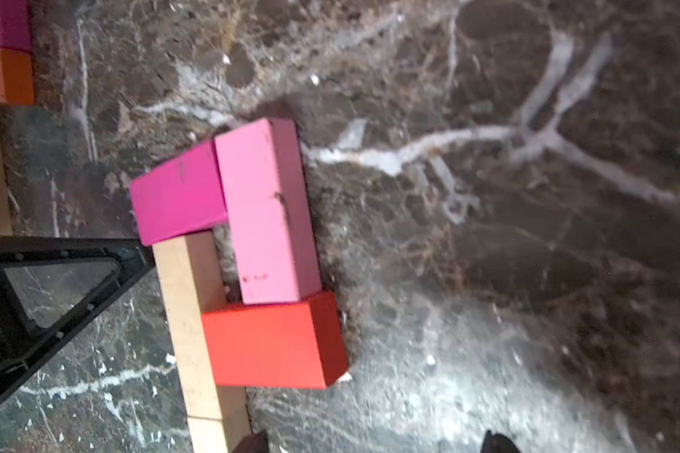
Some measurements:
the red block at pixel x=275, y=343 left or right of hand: left
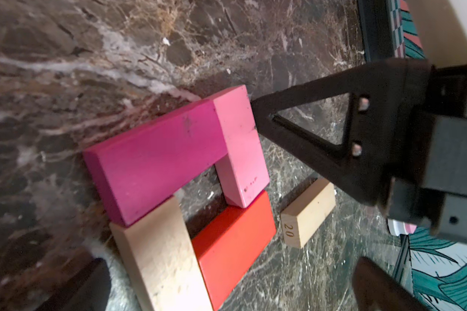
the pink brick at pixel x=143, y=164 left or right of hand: left
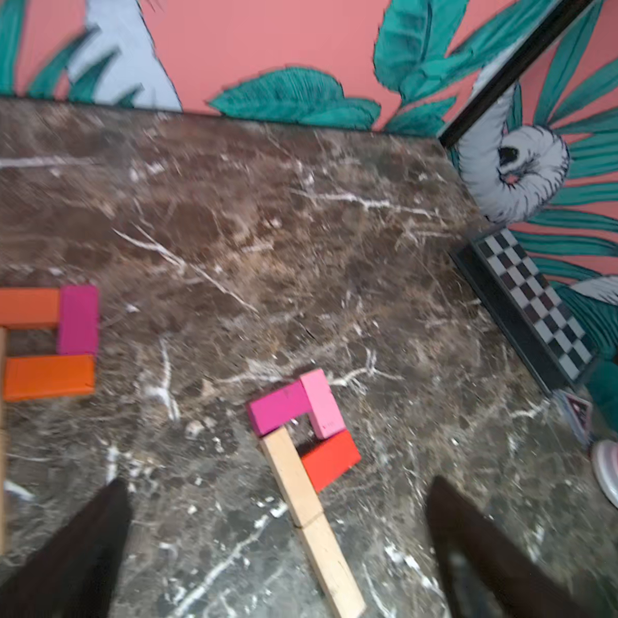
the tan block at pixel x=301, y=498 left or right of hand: right
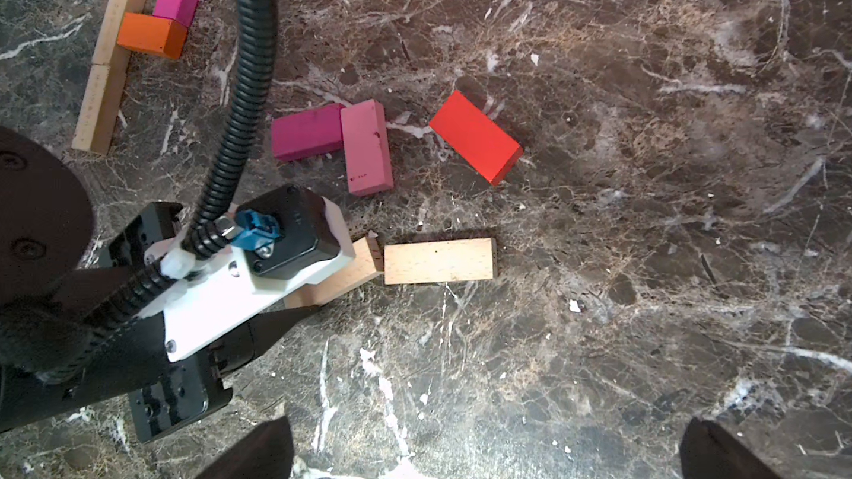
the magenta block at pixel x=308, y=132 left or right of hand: left
